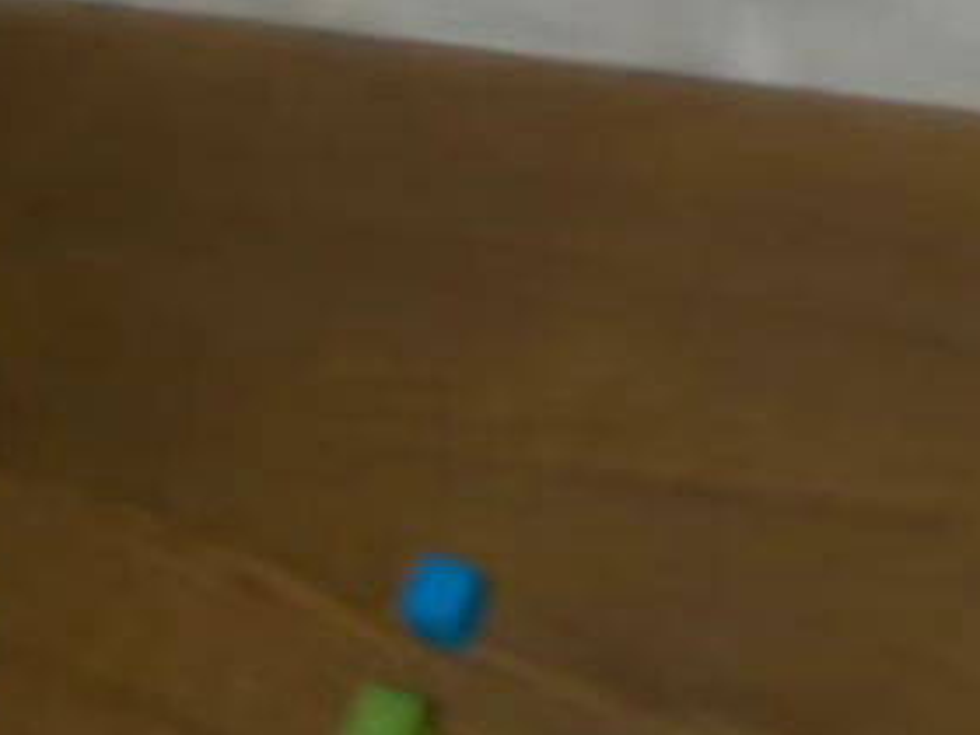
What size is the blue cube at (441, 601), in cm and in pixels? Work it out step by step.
Actual span ~ 4.0 cm
Endpoints: (441, 554), (441, 649)
Apparent span = 649 - 554 = 95 px
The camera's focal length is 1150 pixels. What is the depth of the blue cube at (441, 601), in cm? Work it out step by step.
Depth = focal length * actual span / apparent span = 1150 * 4.0 / 95 = 48.4 cm
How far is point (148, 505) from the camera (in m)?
0.571
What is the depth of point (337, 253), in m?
0.662
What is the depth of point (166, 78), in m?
0.803
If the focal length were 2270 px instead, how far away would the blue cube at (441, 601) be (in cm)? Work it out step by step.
Depth = focal length * actual span / apparent span = 2270 * 4.0 / 95 = 95.6 cm
